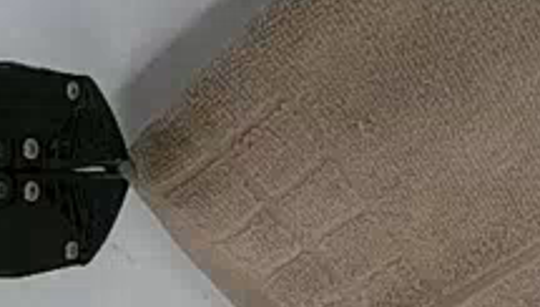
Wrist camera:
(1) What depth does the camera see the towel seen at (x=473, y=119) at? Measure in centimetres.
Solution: 19.3
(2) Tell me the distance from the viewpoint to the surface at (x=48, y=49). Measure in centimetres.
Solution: 20.1
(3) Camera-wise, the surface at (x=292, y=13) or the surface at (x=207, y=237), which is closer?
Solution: surface at (x=292, y=13)
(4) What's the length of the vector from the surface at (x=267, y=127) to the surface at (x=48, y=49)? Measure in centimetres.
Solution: 8.3
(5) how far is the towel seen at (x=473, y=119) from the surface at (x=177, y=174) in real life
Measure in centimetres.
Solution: 10.8
